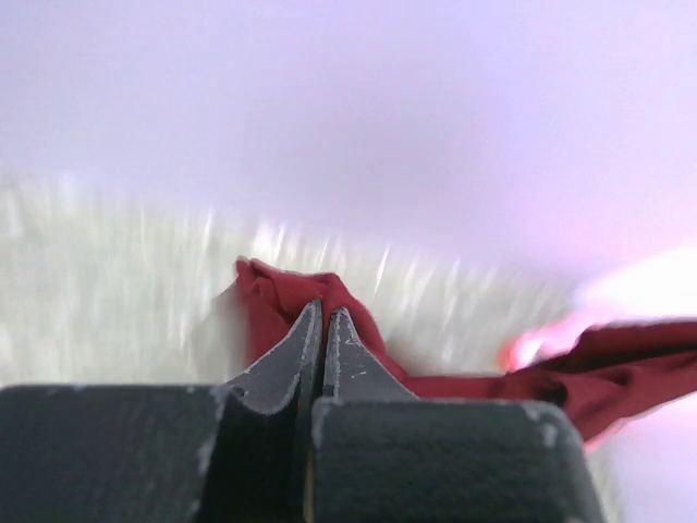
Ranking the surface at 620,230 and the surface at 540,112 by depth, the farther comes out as the surface at 620,230.
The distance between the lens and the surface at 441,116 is 44.3 centimetres.
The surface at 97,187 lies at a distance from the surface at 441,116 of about 40.5 centimetres.
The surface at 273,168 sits 51.2 centimetres from the camera.
